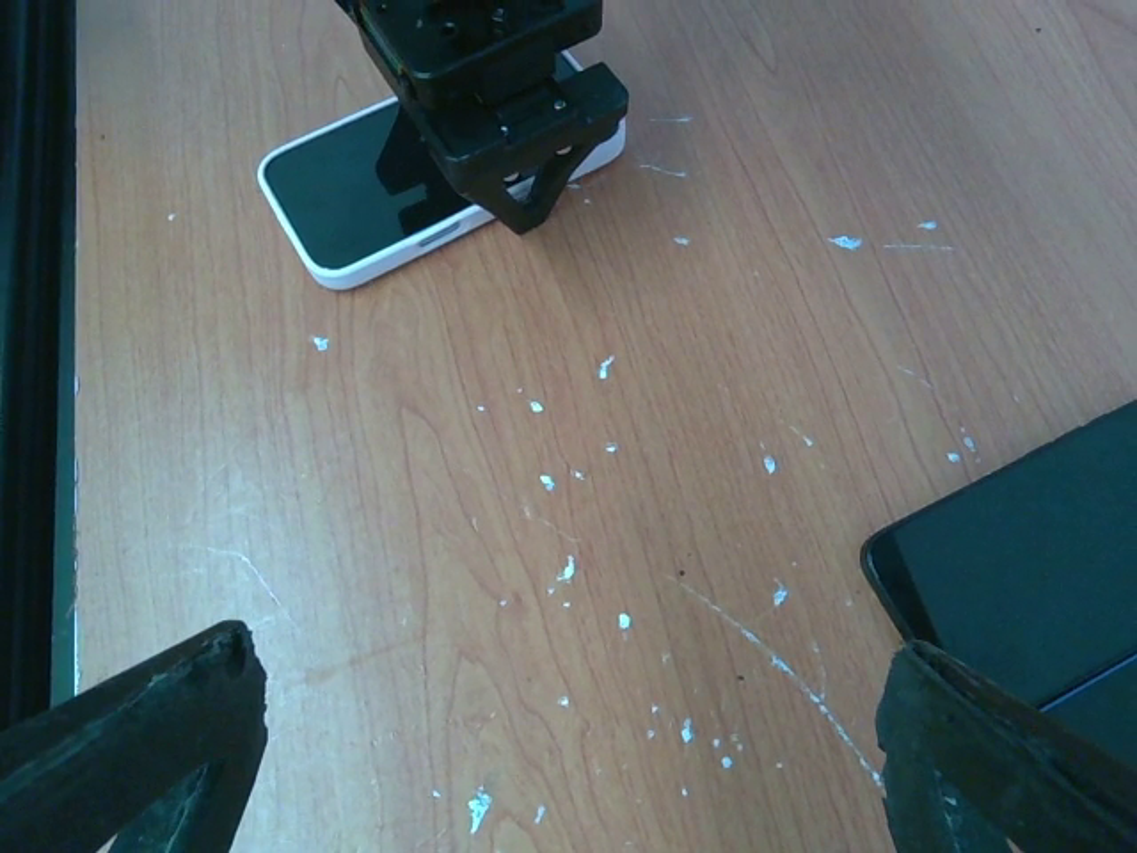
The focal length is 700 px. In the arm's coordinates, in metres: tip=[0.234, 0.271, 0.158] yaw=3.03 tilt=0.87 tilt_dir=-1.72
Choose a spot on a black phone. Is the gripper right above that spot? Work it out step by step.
Black phone: at (1013, 573)
Going straight down, the gripper lands at: (561, 688)
Offset right in the picture ≈ 0.159 m
Offset up in the picture ≈ 0.037 m
Picture right, in the arm's axes = (cos(yaw), sin(yaw)) = (cos(3.03), sin(3.03)) = (-0.994, 0.111)
Picture up, in the arm's axes = (-sin(yaw), cos(yaw)) = (-0.111, -0.994)
Move = offset right * picture right + offset up * picture up = 0.159 * (-0.994, 0.111) + 0.037 * (-0.111, -0.994) = (-0.162, -0.019) m
New position = tip + move = (0.234, 0.271) + (-0.162, -0.019) = (0.072, 0.252) m
Length of the move = sqrt((-0.162)^2 + (-0.019)^2) = 0.163 m
Lined up (within 0.02 m)? 0.163 >= 0.02, so no
